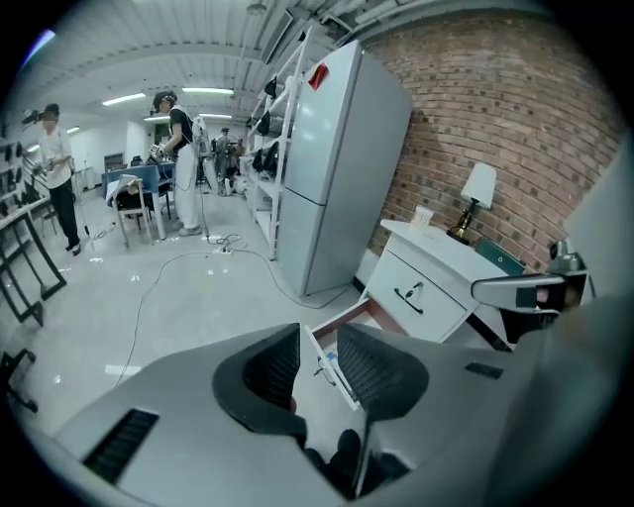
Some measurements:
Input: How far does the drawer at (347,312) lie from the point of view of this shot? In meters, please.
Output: 0.607 meters
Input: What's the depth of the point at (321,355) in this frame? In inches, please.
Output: 16.8 inches
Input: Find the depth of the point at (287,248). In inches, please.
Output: 46.6 inches
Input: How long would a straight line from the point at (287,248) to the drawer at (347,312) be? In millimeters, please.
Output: 740 millimeters
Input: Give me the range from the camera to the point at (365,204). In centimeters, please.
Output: 95.1 centimeters
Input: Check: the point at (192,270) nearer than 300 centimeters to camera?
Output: Yes
